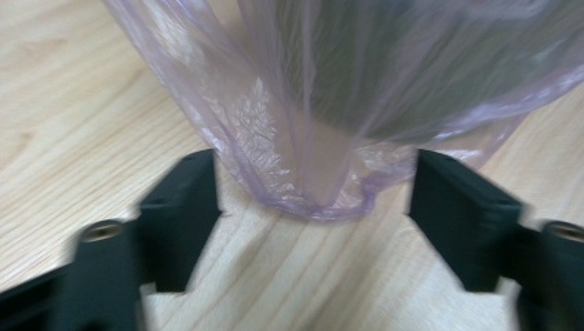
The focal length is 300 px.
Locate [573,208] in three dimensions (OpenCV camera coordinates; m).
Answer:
(0.122, 0.019, 0.128)

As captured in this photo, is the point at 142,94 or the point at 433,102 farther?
the point at 142,94

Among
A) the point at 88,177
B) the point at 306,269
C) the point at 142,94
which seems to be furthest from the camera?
the point at 142,94

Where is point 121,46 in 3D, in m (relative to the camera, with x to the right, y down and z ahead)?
(-0.107, -0.075, 0.186)

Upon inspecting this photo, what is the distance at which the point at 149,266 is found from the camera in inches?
2.67

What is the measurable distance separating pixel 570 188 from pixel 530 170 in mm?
17

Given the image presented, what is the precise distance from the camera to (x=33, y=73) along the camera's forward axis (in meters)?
0.174

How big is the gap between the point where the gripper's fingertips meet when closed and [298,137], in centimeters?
2.7

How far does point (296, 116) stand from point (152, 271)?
0.283 ft

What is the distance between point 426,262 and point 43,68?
0.755ft

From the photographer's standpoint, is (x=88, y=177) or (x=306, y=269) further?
(x=88, y=177)

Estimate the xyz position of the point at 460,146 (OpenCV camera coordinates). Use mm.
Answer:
(76, -8, 134)

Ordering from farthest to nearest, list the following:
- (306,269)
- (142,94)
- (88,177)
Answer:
1. (142,94)
2. (88,177)
3. (306,269)

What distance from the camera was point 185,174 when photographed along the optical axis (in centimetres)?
8.1

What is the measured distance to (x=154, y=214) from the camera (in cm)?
6.6

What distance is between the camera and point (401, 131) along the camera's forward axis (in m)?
0.130

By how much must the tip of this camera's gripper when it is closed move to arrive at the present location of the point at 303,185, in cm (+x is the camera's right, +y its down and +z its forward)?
(-0.4, 0.1, 2.1)

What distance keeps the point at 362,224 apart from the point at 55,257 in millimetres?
125

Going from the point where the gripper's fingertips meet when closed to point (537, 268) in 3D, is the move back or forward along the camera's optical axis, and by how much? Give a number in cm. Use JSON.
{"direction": "back", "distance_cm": 5.6}

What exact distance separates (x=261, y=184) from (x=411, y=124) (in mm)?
71

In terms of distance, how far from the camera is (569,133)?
0.492 feet

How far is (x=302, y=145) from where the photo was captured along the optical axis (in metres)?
0.135

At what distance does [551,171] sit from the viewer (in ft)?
0.452

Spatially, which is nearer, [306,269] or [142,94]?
[306,269]

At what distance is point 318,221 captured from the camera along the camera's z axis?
0.126 metres

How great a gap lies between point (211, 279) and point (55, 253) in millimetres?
65

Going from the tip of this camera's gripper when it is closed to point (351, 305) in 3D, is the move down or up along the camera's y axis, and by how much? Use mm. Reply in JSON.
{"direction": "down", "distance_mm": 44}
